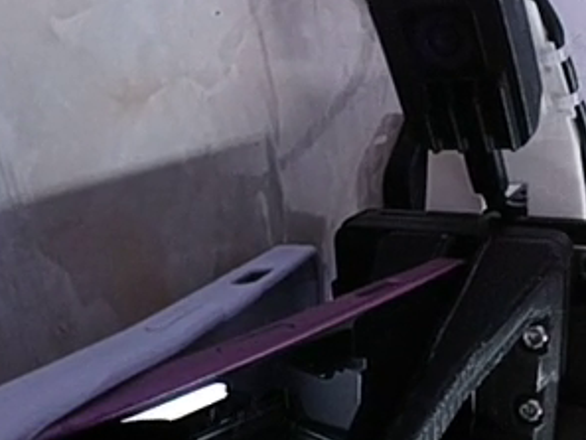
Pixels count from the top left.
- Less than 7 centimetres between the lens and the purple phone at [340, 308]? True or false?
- False
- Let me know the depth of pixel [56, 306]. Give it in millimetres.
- Roughly 116 millimetres
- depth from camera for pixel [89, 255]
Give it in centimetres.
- Roughly 12.5 centimetres
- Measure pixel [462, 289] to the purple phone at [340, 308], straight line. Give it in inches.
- Roughly 1.8 inches
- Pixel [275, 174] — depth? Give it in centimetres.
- Roughly 20.2 centimetres
